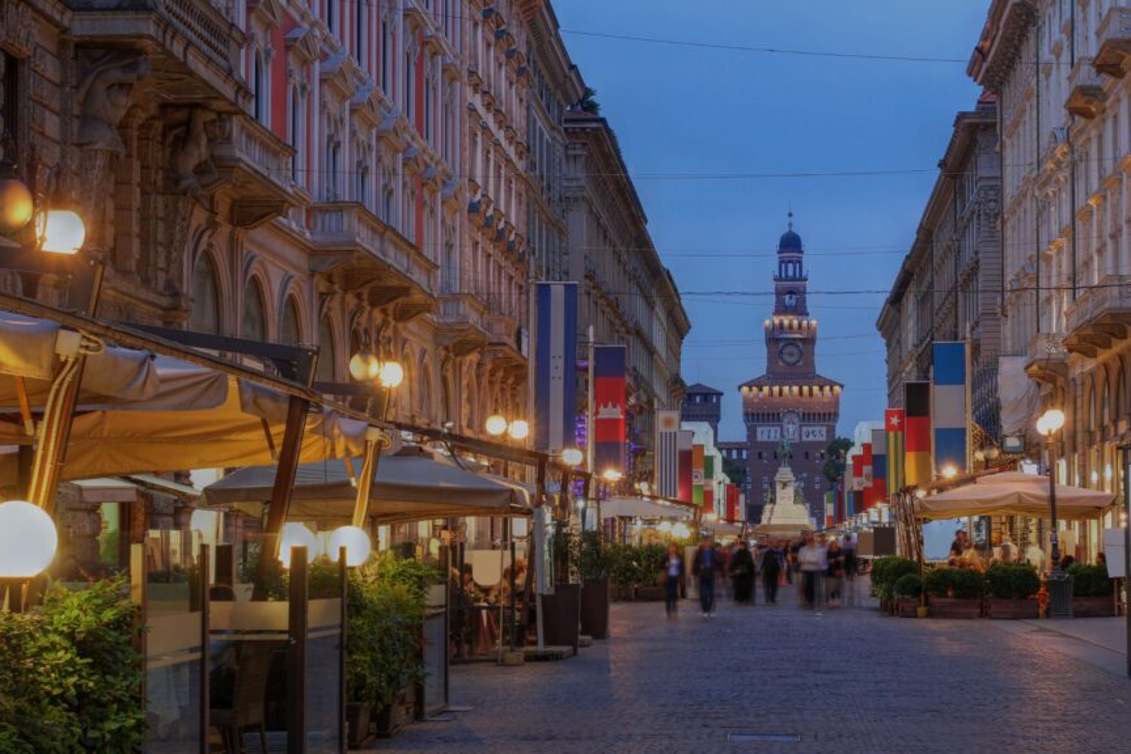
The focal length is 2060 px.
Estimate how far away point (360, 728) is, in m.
16.06
